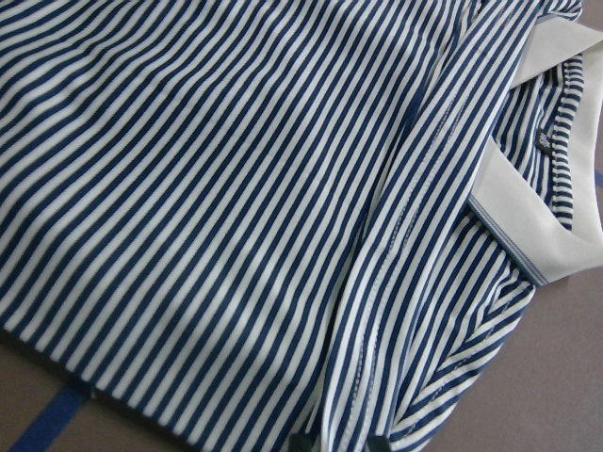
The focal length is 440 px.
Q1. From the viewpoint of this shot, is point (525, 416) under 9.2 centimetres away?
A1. no

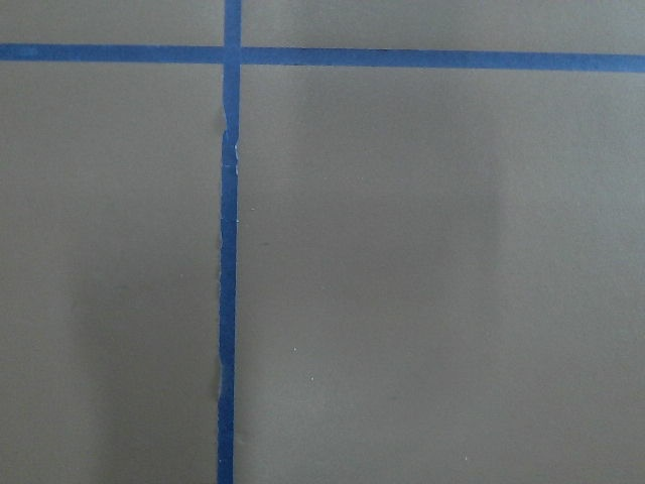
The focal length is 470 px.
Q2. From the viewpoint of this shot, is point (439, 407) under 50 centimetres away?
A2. yes

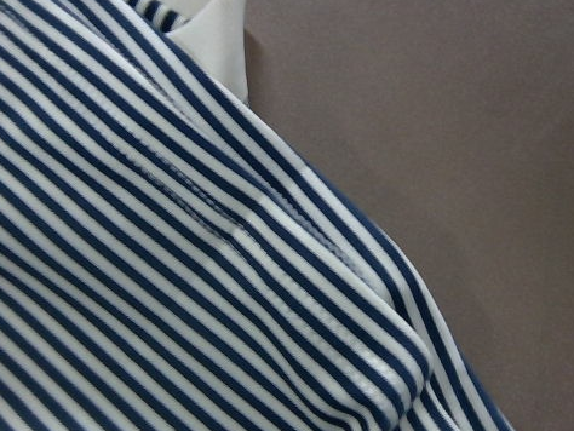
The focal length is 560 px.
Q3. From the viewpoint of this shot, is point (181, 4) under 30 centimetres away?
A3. yes

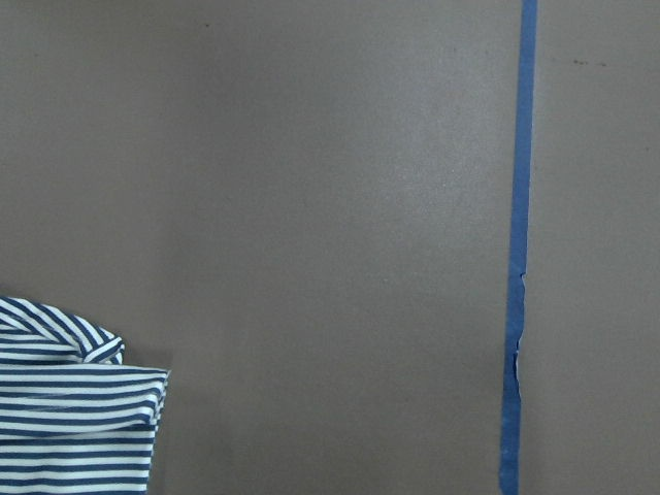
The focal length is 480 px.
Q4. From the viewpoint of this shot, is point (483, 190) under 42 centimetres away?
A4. yes

